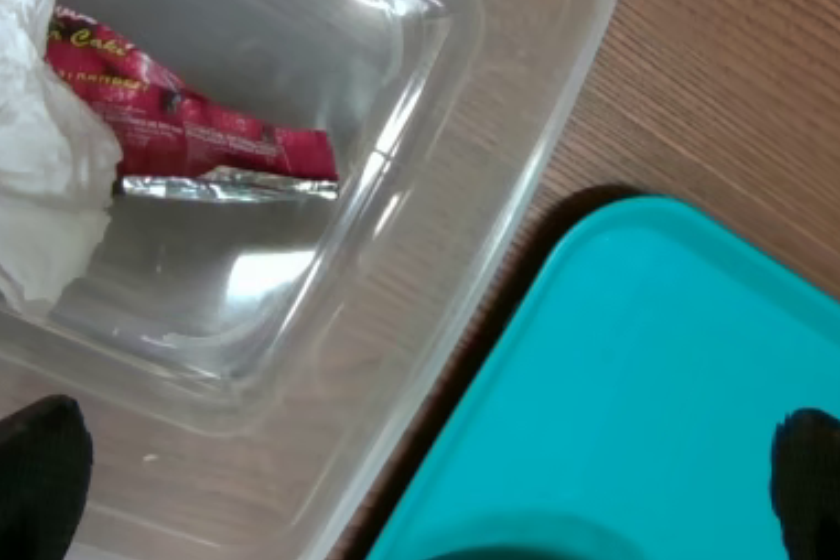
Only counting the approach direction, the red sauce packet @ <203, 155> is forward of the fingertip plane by thirteen centimetres.
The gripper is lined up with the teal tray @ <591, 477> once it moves seven centimetres to the right and eighteen centimetres down.
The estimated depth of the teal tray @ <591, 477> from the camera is thirty-one centimetres.
